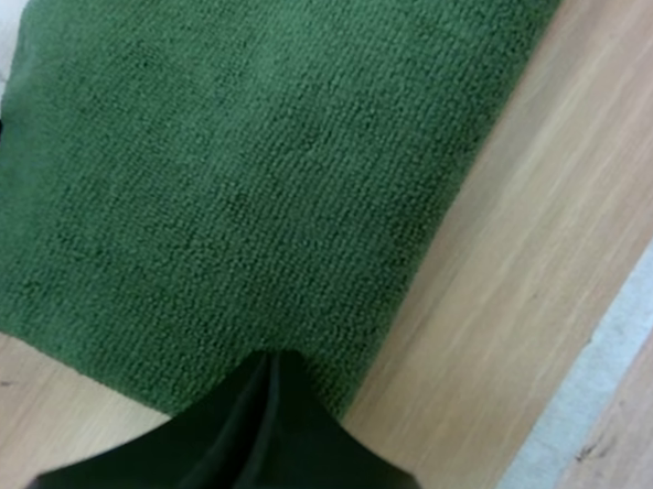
Prompt: Which lies at the greater depth: the surface at (628, 47) or the surface at (313, 224)?
Response: The surface at (628, 47)

Prompt: Need depth of the surface at (542, 380) from the camera.
Response: 120 mm

Prompt: If I'm looking through this camera, how far away is the surface at (238, 193)?
Response: 112 mm

Prompt: Say how far the surface at (97, 122) is from the surface at (628, 47).
Response: 161 mm

Prompt: Depth reading at the surface at (97, 122)?
Response: 125 mm

Prompt: What's the depth of the surface at (259, 254) in this frame?
Response: 109 mm

Prompt: From the viewpoint of this shot, is the surface at (295, 224) under 140 mm away? True or false?
Response: True

